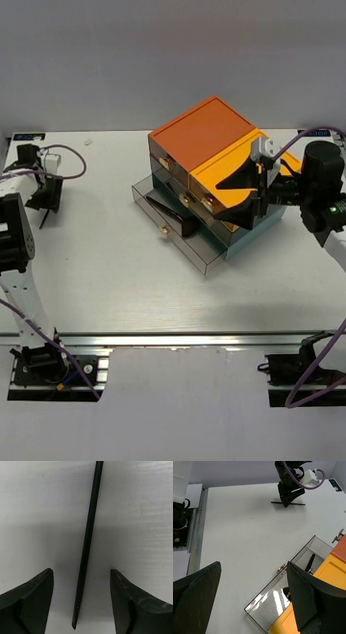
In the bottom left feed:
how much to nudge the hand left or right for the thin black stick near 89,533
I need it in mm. Right 7 mm.
